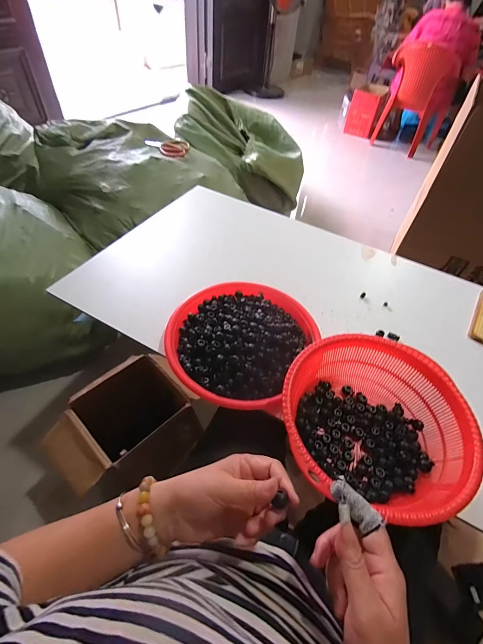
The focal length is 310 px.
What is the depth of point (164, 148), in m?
1.10
